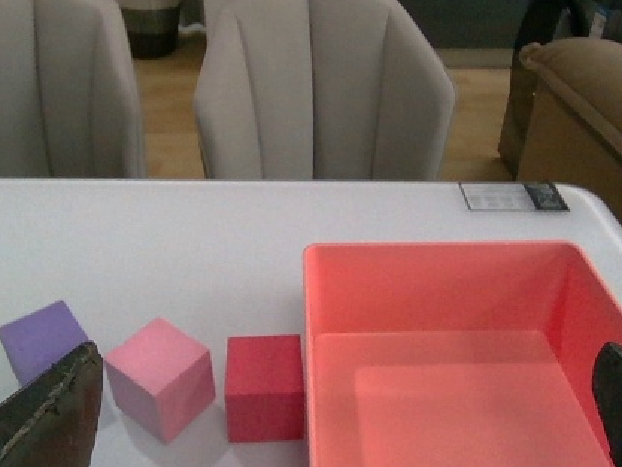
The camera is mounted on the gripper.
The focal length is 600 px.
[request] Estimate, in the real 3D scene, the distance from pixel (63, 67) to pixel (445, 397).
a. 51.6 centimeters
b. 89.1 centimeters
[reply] b
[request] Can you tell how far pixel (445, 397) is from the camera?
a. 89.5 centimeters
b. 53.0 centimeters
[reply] b
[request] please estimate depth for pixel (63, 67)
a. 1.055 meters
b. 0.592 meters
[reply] a
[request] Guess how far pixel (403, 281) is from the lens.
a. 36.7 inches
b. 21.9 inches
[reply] b
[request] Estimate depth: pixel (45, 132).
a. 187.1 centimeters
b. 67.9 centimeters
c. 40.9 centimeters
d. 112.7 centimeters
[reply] d
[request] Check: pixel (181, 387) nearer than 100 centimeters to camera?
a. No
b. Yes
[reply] b
